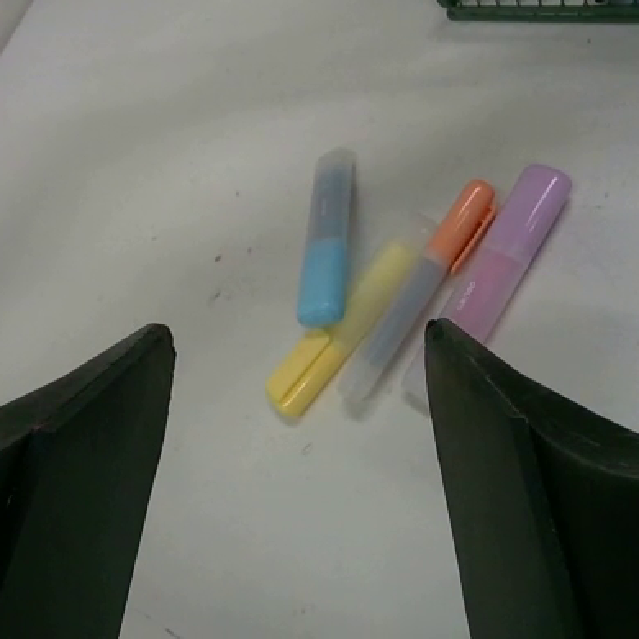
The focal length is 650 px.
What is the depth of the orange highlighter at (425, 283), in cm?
30.0
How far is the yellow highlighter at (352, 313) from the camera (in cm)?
32.6
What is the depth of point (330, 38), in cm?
44.8
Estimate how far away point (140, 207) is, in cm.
47.8
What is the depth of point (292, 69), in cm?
45.5
